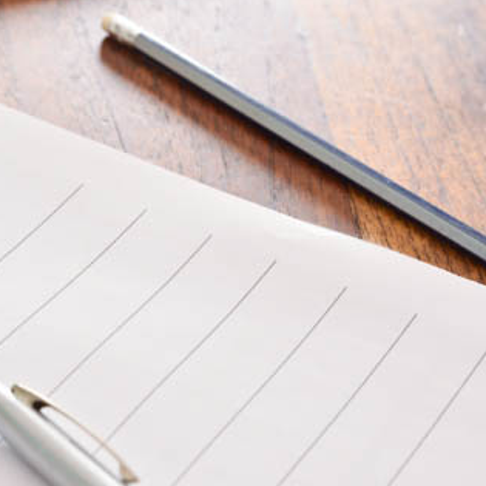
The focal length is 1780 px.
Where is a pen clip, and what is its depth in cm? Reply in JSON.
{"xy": [43, 403], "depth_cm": 44.3}
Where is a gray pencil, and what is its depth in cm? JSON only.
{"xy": [324, 151], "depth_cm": 54.5}
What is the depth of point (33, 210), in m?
0.510
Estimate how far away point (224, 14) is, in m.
0.621
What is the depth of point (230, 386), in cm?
46.0
